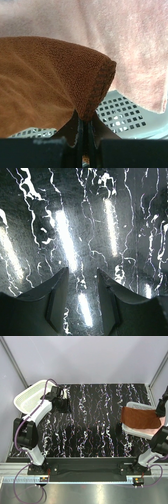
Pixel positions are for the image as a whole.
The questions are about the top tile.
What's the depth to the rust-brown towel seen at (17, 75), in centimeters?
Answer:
17.5
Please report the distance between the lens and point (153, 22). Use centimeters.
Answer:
16.8
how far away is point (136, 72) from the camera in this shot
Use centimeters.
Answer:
21.4
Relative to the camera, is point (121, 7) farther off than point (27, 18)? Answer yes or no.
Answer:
no
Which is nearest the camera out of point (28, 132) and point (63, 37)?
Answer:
point (63, 37)
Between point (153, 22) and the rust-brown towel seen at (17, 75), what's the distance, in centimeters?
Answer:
15.8
